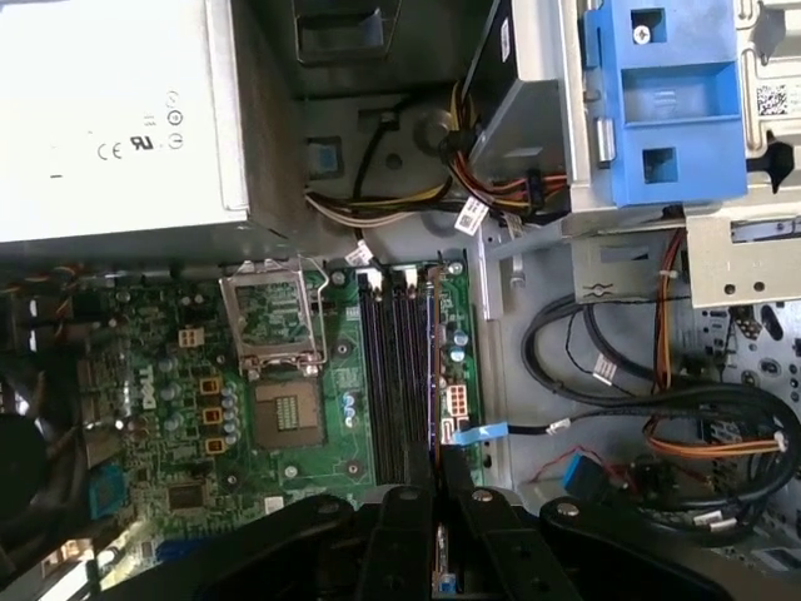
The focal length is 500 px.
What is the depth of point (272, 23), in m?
0.20
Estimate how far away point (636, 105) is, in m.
0.15
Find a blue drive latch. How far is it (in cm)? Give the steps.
Position in the image: (660, 59)
Edges: (589, 106), (740, 94)
Size in the image = √((740 - 589)² + (106 - 94)²) = 151 px
Real size ≈ 4.5 cm
Distance from the camera = focal length × real size / size in the image = 500 × 4.5 / 151 = 14.9 cm
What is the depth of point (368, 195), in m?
0.31
